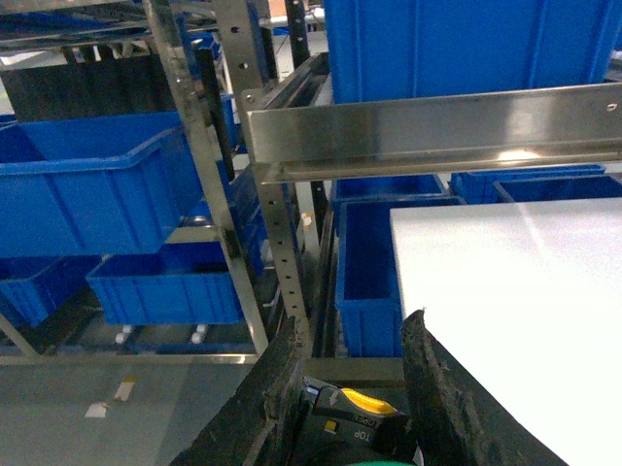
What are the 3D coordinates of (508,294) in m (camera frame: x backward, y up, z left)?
(-0.457, -0.063, -0.222)

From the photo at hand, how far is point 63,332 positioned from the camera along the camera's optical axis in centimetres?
120.3

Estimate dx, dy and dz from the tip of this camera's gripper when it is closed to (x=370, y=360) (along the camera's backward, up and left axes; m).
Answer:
(-0.729, -0.233, -0.101)

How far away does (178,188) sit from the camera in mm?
718

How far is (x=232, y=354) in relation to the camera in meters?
1.00

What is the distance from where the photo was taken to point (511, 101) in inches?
18.01

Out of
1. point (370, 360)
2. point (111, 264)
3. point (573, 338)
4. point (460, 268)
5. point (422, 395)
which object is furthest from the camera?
point (111, 264)

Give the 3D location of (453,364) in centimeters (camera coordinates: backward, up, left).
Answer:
(-8.0, -2.5, -2.8)

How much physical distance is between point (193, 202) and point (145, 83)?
313 millimetres

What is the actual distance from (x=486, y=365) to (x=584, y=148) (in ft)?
1.04

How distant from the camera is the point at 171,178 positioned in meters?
0.69

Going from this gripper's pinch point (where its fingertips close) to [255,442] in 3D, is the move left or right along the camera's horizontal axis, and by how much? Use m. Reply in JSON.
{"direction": "left", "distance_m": 0.019}

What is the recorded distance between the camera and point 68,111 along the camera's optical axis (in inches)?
36.00

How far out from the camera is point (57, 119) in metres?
0.92

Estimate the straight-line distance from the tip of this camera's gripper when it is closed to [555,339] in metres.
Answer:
0.39

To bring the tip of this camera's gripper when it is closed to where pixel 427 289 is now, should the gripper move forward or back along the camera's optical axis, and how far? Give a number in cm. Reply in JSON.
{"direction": "forward", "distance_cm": 37.2}

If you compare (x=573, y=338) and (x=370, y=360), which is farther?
(x=370, y=360)

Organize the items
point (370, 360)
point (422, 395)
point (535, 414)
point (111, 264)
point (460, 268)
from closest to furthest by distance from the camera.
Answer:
point (422, 395) → point (535, 414) → point (460, 268) → point (370, 360) → point (111, 264)

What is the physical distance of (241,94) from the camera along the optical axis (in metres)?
0.61

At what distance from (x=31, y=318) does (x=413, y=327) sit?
132.3 cm

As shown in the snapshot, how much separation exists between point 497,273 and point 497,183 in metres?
0.77

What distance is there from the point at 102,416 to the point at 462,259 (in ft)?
3.84

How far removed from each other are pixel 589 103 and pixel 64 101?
40.36 inches

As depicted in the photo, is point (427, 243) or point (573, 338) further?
point (427, 243)

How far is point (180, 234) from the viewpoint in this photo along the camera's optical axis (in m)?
0.74

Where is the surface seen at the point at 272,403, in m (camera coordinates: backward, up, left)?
(-0.070, -0.029, 0.008)

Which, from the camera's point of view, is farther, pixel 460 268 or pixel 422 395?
pixel 460 268
